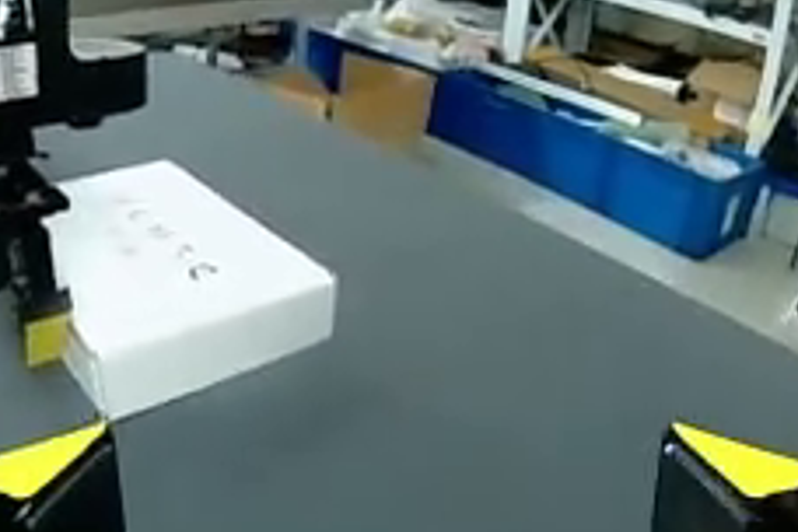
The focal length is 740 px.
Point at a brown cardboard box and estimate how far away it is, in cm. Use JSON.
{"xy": [383, 99], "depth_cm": 228.5}
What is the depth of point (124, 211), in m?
0.451
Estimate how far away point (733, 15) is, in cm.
242.5
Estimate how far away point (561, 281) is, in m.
0.491
